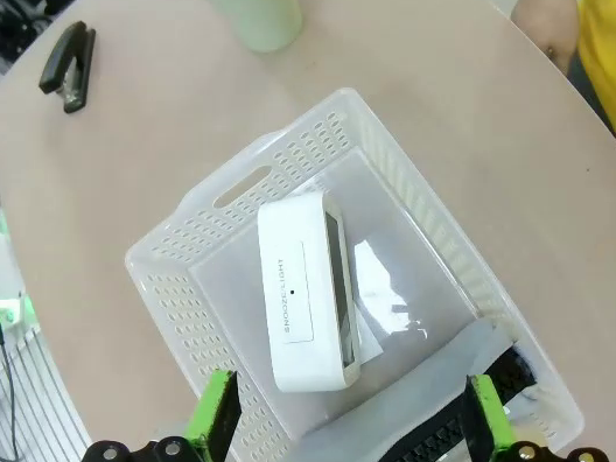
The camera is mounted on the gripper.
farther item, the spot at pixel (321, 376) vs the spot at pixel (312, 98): the spot at pixel (312, 98)
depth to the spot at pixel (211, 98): 0.37 meters
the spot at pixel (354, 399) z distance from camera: 0.31 meters
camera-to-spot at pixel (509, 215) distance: 0.31 meters
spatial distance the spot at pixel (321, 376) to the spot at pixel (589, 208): 0.25 meters
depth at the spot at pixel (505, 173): 0.31 meters
